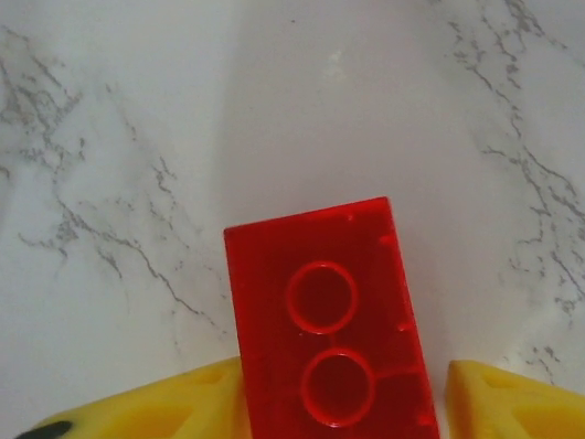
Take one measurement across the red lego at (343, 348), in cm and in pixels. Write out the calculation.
Real span ≈ 3.1 cm
Edges: (243, 368), (416, 335)
Apparent span = √((416 - 243)² + (368 - 335)²) = 176 px
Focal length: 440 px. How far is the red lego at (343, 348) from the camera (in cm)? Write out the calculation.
Depth = focal length × real span / apparent span = 440 × 3.1 / 176 = 7.8 cm
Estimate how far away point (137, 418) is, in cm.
6.8
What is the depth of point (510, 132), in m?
0.11
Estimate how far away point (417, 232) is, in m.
0.10
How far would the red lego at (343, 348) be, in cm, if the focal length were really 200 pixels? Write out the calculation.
Depth = focal length × real span / apparent span = 200 × 3.1 / 176 = 3.5 cm
